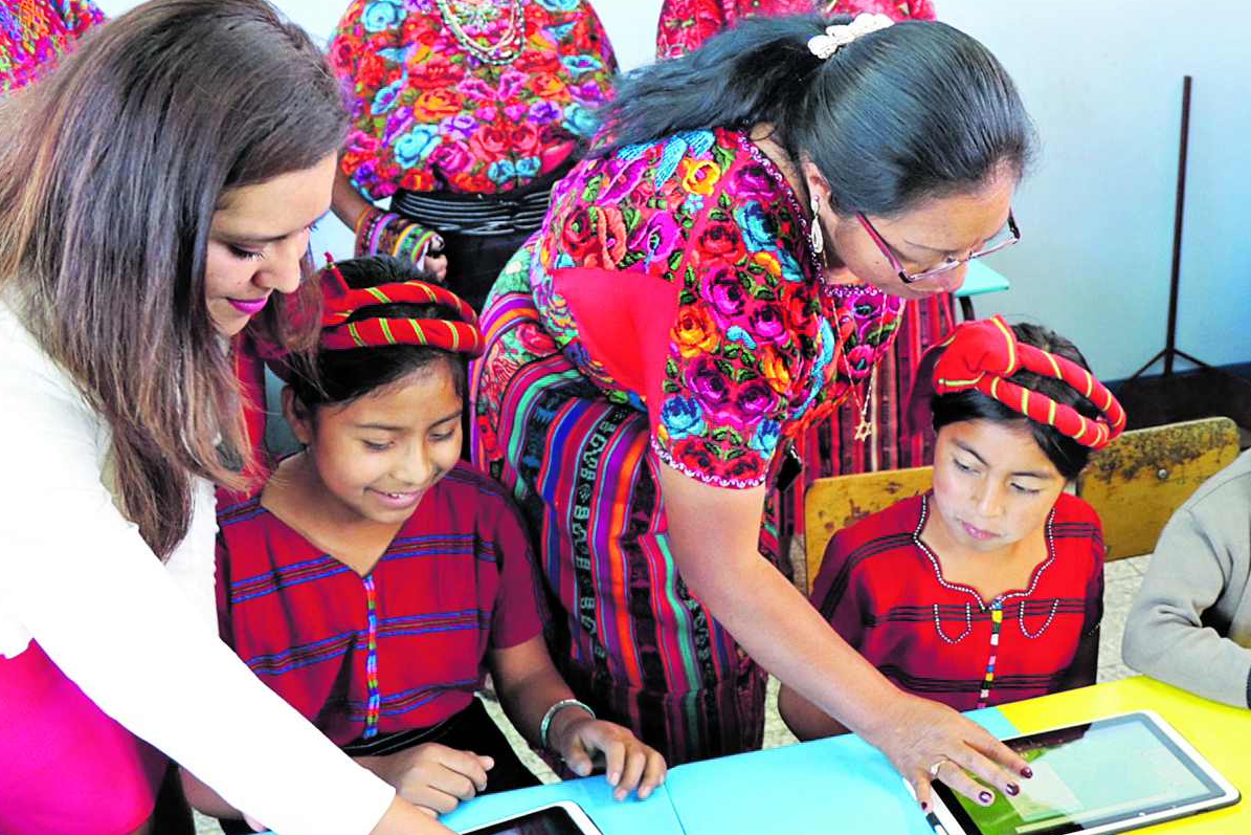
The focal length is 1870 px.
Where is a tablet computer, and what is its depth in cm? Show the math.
Position in the image: (1086, 789)
Edges: (933, 827), (1205, 760)
Apparent span = √((1205 - 933)² + (827 - 760)²) = 280 px
Real span ≈ 25.1 cm
Depth = focal length × real span / apparent span = 1870 × 25.1 / 280 = 167.6 cm
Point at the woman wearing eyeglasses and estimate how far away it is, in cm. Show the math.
Position in the image: (737, 363)
Edges: (648, 743), (816, 16)
Apparent span = √((816 - 648)² + (743 - 16)²) = 746 px
Real span ≈ 64.5 cm
Depth = focal length × real span / apparent span = 1870 × 64.5 / 746 = 161.7 cm
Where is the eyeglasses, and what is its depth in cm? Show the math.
Position in the image: (944, 260)
Edges: (885, 256), (1019, 239)
Apparent span = √((1019 - 885)² + (256 - 239)²) = 135 px
Real span ≈ 11.9 cm
Depth = focal length × real span / apparent span = 1870 × 11.9 / 135 = 164.8 cm
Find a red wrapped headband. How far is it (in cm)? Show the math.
Position in the image: (1007, 356)
Edges: (947, 344), (1121, 425)
Apparent span = √((1121 - 947)² + (425 - 344)²) = 192 px
Real span ≈ 20.3 cm
Depth = focal length × real span / apparent span = 1870 × 20.3 / 192 = 197.7 cm
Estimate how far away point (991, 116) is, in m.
1.53
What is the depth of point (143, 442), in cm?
137.9
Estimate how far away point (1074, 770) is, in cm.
170.3
